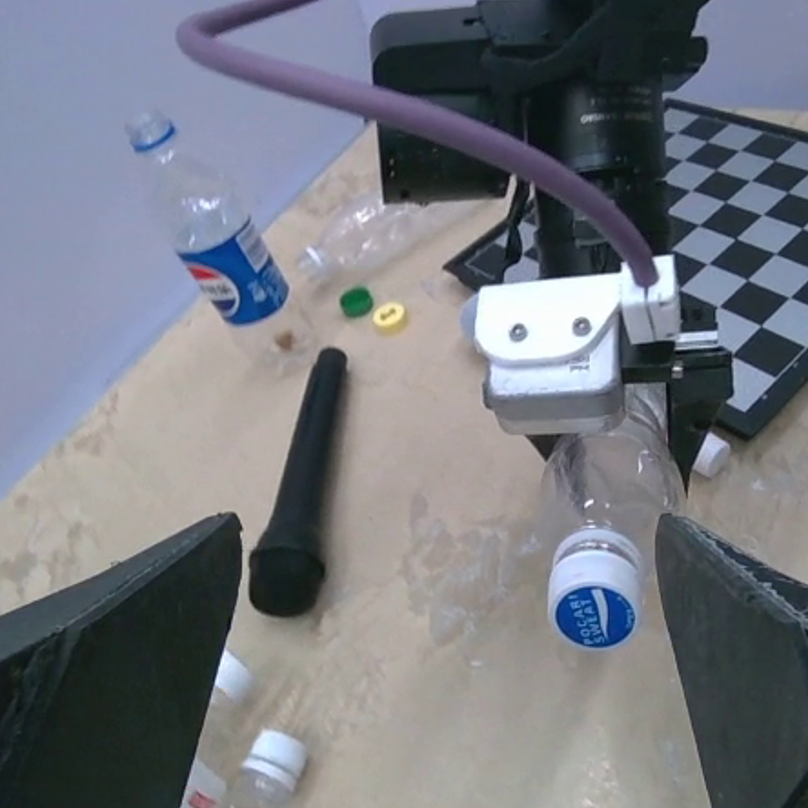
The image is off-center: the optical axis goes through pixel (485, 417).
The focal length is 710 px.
Report the vector from the camera to the black microphone as three numbers in cm, with axes x right, y down, z forward.
Answer:
(-12.3, 9.6, 44.3)
Give the bottle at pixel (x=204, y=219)'s coordinates in the camera frame, in cm, with axes x right, y down, z forward.
Answer:
(-20.1, -14.2, 50.8)
